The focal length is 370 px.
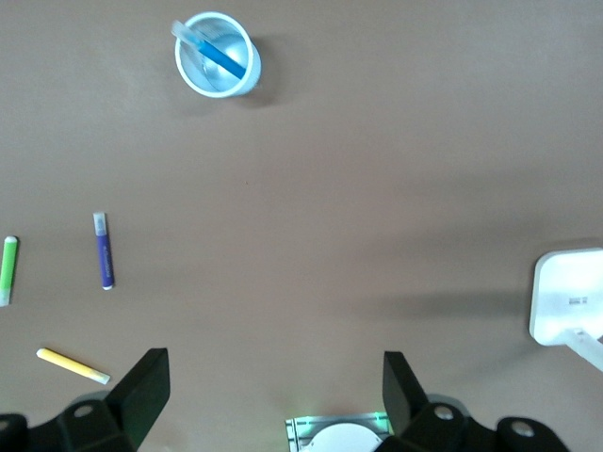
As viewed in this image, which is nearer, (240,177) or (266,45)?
(266,45)

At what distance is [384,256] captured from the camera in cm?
58.5

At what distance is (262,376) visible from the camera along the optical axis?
66.1 centimetres

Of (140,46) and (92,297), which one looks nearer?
(140,46)

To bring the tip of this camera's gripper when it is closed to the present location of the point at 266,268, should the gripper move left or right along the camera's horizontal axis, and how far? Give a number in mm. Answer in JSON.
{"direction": "left", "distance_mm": 51}

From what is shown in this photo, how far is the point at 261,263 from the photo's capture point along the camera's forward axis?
593 mm

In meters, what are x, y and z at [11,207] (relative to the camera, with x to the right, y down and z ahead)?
(-0.463, -0.031, 0.573)

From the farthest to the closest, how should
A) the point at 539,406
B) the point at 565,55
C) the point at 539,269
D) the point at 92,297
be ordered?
the point at 539,406 → the point at 92,297 → the point at 539,269 → the point at 565,55

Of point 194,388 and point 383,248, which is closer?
point 383,248

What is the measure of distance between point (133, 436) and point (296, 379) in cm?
58.4

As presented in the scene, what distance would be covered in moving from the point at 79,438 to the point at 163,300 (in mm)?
558

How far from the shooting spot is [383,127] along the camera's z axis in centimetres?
52.5

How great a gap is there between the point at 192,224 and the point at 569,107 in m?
0.58

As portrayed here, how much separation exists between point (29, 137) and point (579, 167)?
0.82 meters

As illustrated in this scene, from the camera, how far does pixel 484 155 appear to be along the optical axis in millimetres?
535

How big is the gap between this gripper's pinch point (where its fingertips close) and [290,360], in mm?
517

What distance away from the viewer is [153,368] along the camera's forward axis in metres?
0.13

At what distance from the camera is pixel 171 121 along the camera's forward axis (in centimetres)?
52.8

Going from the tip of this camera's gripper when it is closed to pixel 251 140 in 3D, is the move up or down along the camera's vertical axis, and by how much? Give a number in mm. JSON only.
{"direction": "up", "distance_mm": 187}

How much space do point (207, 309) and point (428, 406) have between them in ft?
1.82

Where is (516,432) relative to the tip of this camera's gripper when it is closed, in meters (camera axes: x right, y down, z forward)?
(0.066, -0.006, -0.070)

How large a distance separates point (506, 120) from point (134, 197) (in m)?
0.57

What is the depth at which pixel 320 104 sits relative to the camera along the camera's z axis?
20.36 inches

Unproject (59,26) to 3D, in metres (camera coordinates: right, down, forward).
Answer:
(-0.334, -0.275, 0.494)

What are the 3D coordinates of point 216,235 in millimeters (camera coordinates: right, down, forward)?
(-139, 13, 580)

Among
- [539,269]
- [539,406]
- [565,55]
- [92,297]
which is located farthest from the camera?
[539,406]

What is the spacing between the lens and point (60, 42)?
500 mm
